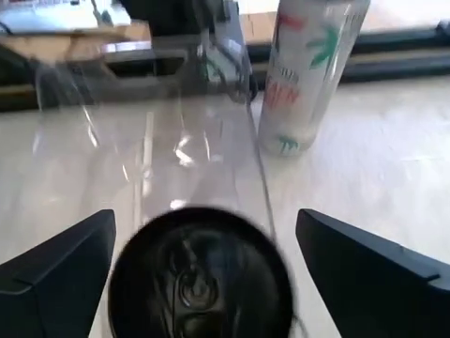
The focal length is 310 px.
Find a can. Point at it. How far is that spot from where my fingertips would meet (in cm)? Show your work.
Where the fingertips would meet: pixel (210, 222), depth ≈ 10.9 cm
Can: pixel (318, 23), depth ≈ 19.3 cm
Forward = object depth - fingertip depth = 19.3 - 10.9 = 8.4 cm
Right of the fingertips ≈ 7.7 cm
Down from the fingertips ≈ -11.2 cm
Total distance = √(forward² + right² + down²) = √(8.4² + 7.7² + (-11.2)²) = 16.0 cm
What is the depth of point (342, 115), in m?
0.328
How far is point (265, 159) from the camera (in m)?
0.304
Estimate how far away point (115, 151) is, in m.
0.326
